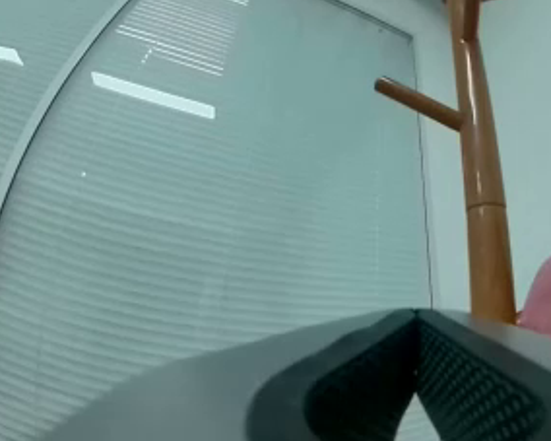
The camera is separated from the spot at (229, 45) by 786 mm.
Seen from the camera, the spot at (522, 282) lies at a depth of 629 mm.
The scene depth at the spot at (445, 220) is 782 mm.
The camera sees the spot at (274, 115) at a depth of 768 mm.
Measured point to point, the spot at (156, 22) and the spot at (420, 302) are 1038 mm apart.
When the spot at (420, 302) and the spot at (425, 67) are compared by distance to the camera, the closer is the spot at (420, 302).
